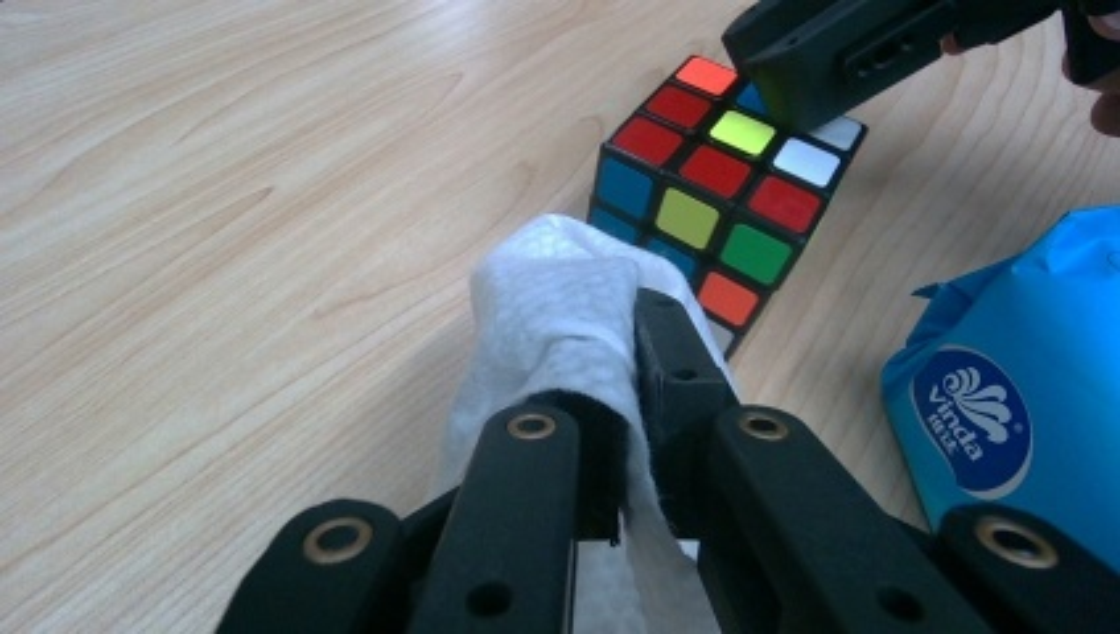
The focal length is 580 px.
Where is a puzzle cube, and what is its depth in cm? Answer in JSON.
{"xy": [717, 183], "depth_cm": 14.3}
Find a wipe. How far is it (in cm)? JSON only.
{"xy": [1002, 376], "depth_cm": 12.4}
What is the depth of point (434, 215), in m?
0.204
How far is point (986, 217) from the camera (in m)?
0.223
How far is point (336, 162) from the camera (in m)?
0.216
